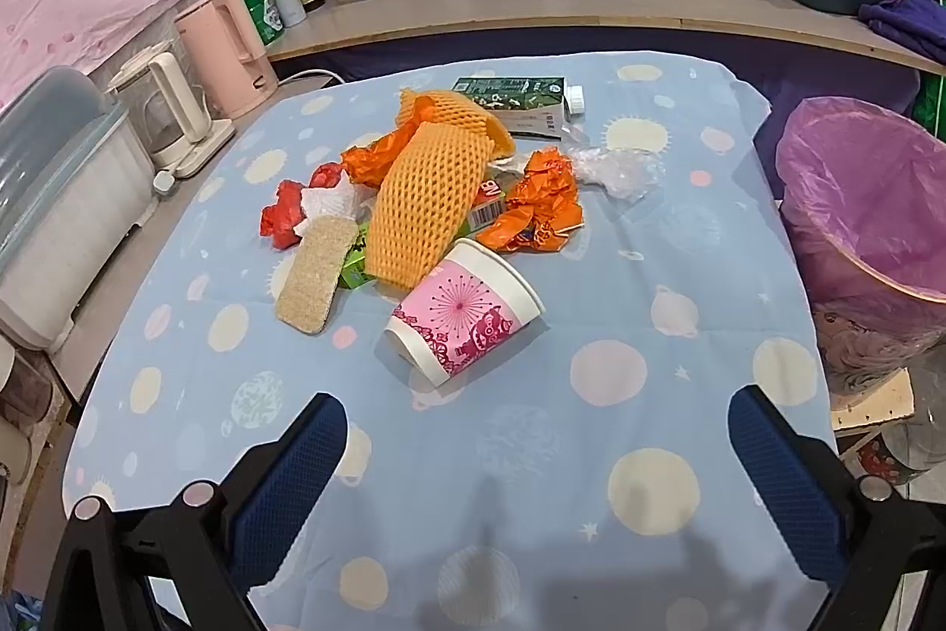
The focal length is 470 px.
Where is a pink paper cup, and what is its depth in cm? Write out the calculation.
Pixel: (466, 322)
Endpoints: (416, 367), (512, 265)
Size in the image = sqrt((512 - 416)^2 + (367 - 265)^2) = 140 px
Real size: about 8.6 cm
Depth = focal length * real size / size in the image = 470 * 8.6 / 140 = 28.9 cm
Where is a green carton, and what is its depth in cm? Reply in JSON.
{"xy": [522, 104], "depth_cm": 42.7}
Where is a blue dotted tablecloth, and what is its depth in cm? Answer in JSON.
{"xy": [609, 560], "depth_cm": 21.1}
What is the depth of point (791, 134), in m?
0.33
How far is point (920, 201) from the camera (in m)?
0.39
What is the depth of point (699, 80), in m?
0.50
